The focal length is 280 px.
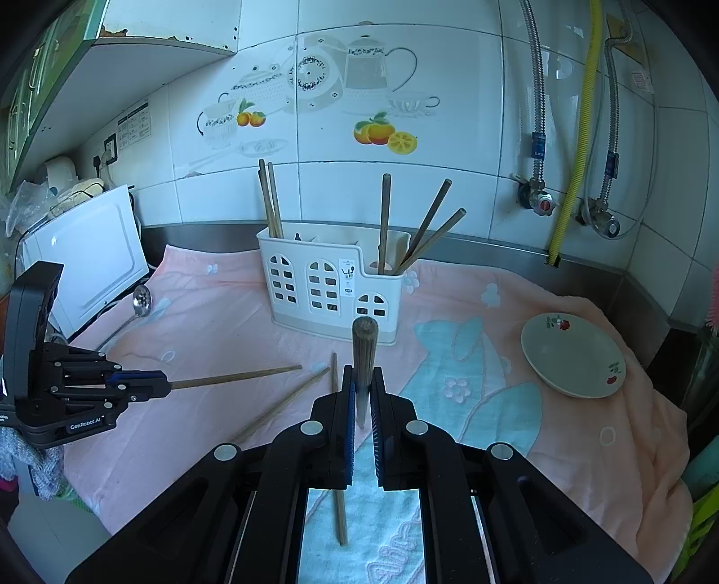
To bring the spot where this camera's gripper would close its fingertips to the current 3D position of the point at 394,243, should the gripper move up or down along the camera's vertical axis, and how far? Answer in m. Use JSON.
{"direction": "up", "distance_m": 0.118}

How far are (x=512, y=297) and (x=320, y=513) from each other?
1.362 ft

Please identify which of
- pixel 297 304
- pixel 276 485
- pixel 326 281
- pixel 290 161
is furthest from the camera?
pixel 290 161

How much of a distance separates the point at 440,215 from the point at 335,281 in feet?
0.710

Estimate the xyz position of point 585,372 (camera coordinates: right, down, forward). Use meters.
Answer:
(0.326, 0.096, 0.290)

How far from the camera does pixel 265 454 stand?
0.063 metres

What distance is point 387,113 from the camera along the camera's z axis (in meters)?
0.347

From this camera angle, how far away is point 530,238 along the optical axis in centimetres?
39.5

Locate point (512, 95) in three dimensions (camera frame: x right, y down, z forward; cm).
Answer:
(23.0, -31.7, 27.6)

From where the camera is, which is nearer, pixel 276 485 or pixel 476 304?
pixel 276 485

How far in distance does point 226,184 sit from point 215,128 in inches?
4.90

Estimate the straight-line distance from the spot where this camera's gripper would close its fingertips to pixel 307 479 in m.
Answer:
0.071

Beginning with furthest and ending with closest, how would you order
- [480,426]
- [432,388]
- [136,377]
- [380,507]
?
[432,388] → [480,426] → [380,507] → [136,377]

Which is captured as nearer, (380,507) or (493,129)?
(380,507)

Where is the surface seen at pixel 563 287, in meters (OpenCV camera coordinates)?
(0.362, -0.032, 0.391)

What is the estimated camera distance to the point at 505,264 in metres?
0.405

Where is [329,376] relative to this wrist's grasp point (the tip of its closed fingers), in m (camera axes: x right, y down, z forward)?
(-0.037, 0.050, 0.201)

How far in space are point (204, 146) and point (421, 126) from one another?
41.9cm

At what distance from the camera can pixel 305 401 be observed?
0.296 meters

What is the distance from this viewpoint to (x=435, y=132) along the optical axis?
347 mm

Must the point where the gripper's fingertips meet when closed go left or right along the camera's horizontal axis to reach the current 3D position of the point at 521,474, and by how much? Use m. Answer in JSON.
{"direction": "right", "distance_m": 0.038}

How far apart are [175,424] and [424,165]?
49.7 centimetres

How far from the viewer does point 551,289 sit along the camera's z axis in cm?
39.9

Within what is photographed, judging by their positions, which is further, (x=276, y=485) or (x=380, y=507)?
(x=380, y=507)

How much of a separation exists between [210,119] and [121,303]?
417 millimetres

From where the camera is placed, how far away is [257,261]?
49.1cm

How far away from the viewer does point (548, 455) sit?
21.4cm
